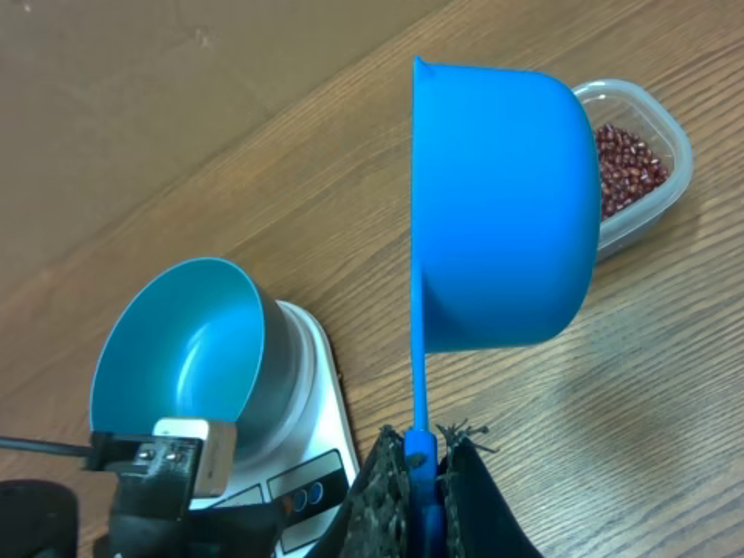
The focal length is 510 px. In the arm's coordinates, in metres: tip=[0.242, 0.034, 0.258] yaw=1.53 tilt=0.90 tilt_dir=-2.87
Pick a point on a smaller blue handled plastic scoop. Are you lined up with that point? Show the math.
Smaller blue handled plastic scoop: at (507, 192)
Where the gripper would land, going straight down: (591, 488)
Offset right in the picture: about 0.018 m, ignoring height (the point only appears left of the landing spot because of the viewpoint)
Offset up in the picture: about 0.048 m
Picture right, in the arm's axes = (cos(yaw), sin(yaw)) = (cos(1.53), sin(1.53)) = (0.041, 0.999)
Picture up, in the arm's axes = (-sin(yaw), cos(yaw)) = (-0.999, 0.041)
Move = offset right * picture right + offset up * picture up = 0.018 * (0.041, 0.999) + 0.048 * (-0.999, 0.041) = (-0.047, 0.020) m
New position = tip + move = (0.242, 0.034) + (-0.047, 0.020) = (0.195, 0.054) m
Distance to move = sqrt((-0.047)^2 + 0.020^2) = 0.051 m
Lined up (within 0.02 m)? 0.051 >= 0.02, so no
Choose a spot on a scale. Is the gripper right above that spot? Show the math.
Scale: at (296, 471)
Where the gripper would land, going straight down: (591, 488)
Offset right in the picture: about -0.218 m
Offset up in the picture: about 0.010 m
Picture right, in the arm's axes = (cos(yaw), sin(yaw)) = (cos(1.53), sin(1.53)) = (0.041, 0.999)
Picture up, in the arm's axes = (-sin(yaw), cos(yaw)) = (-0.999, 0.041)
Move = offset right * picture right + offset up * picture up = -0.218 * (0.041, 0.999) + 0.010 * (-0.999, 0.041) = (-0.019, -0.217) m
New position = tip + move = (0.242, 0.034) + (-0.019, -0.217) = (0.223, -0.183) m
Distance to move = sqrt((-0.019)^2 + (-0.217)^2) = 0.218 m
Lined up (within 0.02 m)? 0.218 >= 0.02, so no
